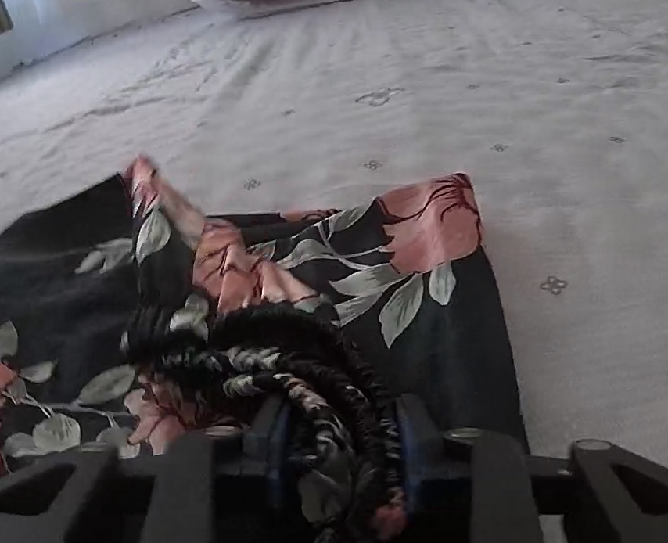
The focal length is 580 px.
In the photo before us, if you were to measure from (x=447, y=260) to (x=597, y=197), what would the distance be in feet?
0.384

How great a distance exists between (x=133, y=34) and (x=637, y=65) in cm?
135.5

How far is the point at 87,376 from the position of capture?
21.7 cm

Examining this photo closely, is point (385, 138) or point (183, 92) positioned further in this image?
point (183, 92)

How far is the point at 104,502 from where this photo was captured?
7.6 centimetres

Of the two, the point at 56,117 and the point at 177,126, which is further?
the point at 56,117

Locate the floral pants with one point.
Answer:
(54,343)

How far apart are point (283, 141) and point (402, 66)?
0.203 meters

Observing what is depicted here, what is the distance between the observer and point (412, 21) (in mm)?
818

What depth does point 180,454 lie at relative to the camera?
0.279 ft

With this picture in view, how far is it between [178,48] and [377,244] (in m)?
0.936

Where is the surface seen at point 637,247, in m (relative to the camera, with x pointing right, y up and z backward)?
(0.143, 0.011, -0.252)

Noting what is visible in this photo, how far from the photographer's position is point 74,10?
1618mm

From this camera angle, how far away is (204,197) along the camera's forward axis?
0.400m

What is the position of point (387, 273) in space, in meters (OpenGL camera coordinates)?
(0.023, -0.001, -0.254)

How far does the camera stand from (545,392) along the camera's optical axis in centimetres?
19.3

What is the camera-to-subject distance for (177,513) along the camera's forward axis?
6.9 cm

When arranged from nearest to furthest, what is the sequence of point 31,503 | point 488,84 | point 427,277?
1. point 31,503
2. point 427,277
3. point 488,84
